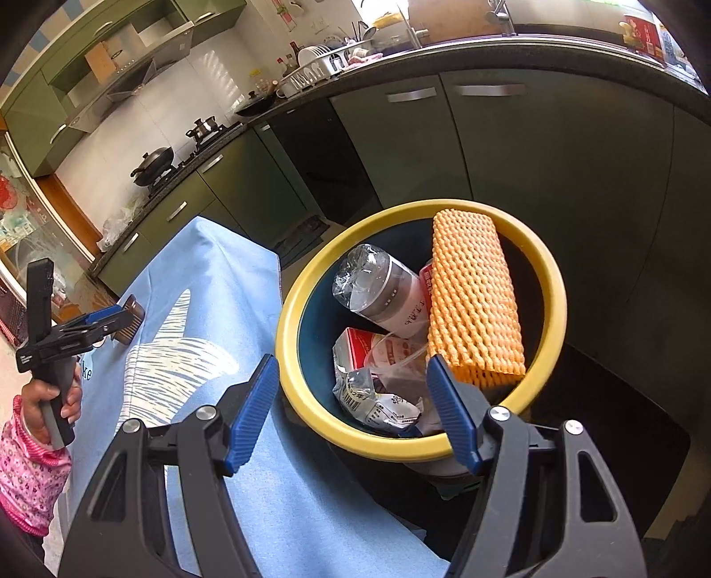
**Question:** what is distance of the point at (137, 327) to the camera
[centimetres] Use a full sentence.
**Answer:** Relative to the camera, the point at (137, 327) sits at a depth of 28.3 cm.

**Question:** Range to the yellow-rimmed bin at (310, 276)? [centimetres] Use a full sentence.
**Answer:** Looking through the camera, the yellow-rimmed bin at (310, 276) is about 26.6 cm away.

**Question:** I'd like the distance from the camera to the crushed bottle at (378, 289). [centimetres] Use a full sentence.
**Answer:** Looking through the camera, the crushed bottle at (378, 289) is about 24.2 cm away.

